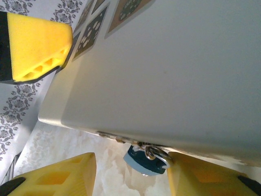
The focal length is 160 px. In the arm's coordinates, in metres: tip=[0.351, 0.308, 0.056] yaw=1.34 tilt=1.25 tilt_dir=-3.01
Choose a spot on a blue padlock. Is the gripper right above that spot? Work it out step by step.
Blue padlock: at (140, 164)
Where the gripper would land: (131, 160)
Offset right in the picture ~ 0.009 m
Offset up in the picture ~ -0.005 m
Picture right, in the arm's axes = (cos(yaw), sin(yaw)) = (cos(1.34), sin(1.34)) = (0.229, 0.973)
Picture up, in the arm's axes = (-sin(yaw), cos(yaw)) = (-0.973, 0.229)
Move = offset right * picture right + offset up * picture up = 0.009 * (0.229, 0.973) + (-0.005) * (-0.973, 0.229) = (0.007, 0.008) m
Target = tip + move = (0.351, 0.308) + (0.007, 0.008) = (0.358, 0.316) m
Distance to move = sqrt(0.007**2 + 0.008**2) = 0.011 m
Lined up (within 0.02 m)? 0.011 < 0.02, so yes
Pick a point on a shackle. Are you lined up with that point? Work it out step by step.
Shackle: at (157, 154)
Where the gripper would land: (131, 160)
Offset right in the picture ~ 0.023 m
Offset up in the picture ~ -0.004 m
Picture right, in the arm's axes = (cos(yaw), sin(yaw)) = (cos(1.34), sin(1.34)) = (0.229, 0.973)
Picture up, in the arm's axes = (-sin(yaw), cos(yaw)) = (-0.973, 0.229)
Move = offset right * picture right + offset up * picture up = 0.023 * (0.229, 0.973) + (-0.004) * (-0.973, 0.229) = (0.009, 0.021) m
Target = tip + move = (0.351, 0.308) + (0.009, 0.021) = (0.360, 0.329) m
Distance to move = sqrt(0.009**2 + 0.021**2) = 0.023 m
Lined up (within 0.02 m)? 0.023 >= 0.02, so no
